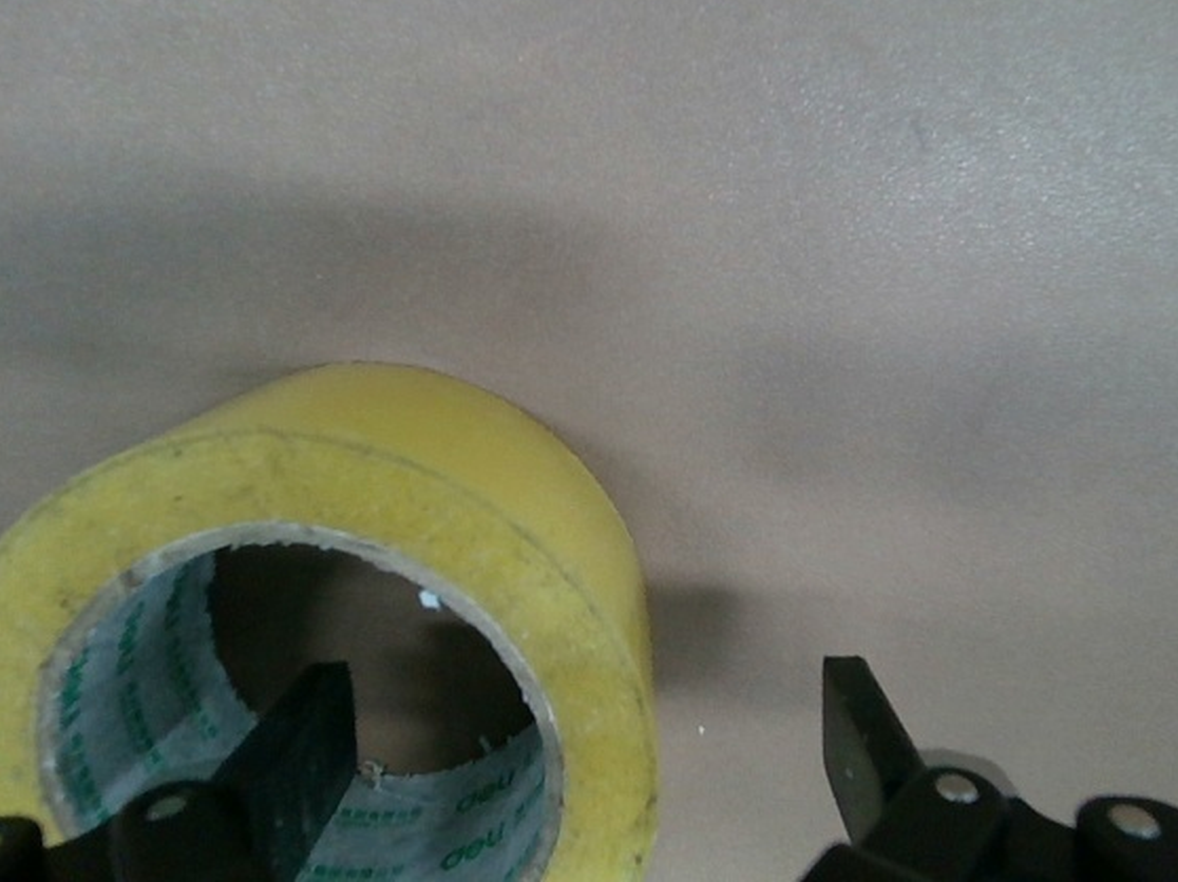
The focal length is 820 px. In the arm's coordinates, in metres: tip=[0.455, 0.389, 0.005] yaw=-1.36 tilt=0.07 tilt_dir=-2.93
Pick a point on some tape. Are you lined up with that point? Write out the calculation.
Tape: pixel (100, 693)
Going straight down, the gripper lands at: (589, 676)
Offset right in the image ≈ -0.076 m
Offset up in the image ≈ 0.015 m (measured parallel to the ground, though from here the point appears below the landing spot)
Image right, in the arm's axes = (cos(yaw), sin(yaw)) = (cos(-1.36), sin(-1.36)) = (0.209, -0.978)
Image up, in the arm's axes = (-sin(yaw), cos(yaw)) = (0.978, 0.209)
Move = offset right × image right + offset up × image up = -0.076 × (0.209, -0.978) + 0.015 × (0.978, 0.209) = (-0.001, 0.077) m
New position = tip + move = (0.455, 0.389) + (-0.001, 0.077) = (0.454, 0.466) m
Distance to move = √((-0.001)² + 0.077²) = 0.077 m
Lined up (within 0.02 m)? 0.077 ≥ 0.02, so no
